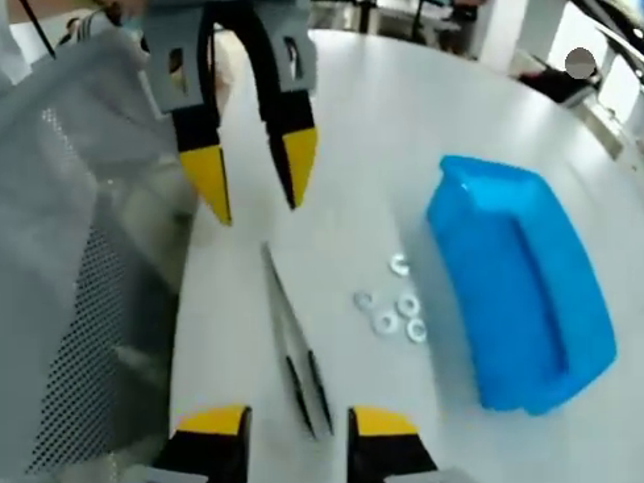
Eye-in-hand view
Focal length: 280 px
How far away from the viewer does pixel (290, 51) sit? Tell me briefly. Its depth is about 12.2 centimetres.
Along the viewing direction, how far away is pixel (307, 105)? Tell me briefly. Roughly 14.1 centimetres.
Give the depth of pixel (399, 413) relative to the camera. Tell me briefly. I'd say 12.9 centimetres.
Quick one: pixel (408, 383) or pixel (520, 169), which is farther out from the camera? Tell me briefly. It would be pixel (520, 169).
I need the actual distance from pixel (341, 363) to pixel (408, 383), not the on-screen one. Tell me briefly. Around 4.2 centimetres, point to point.
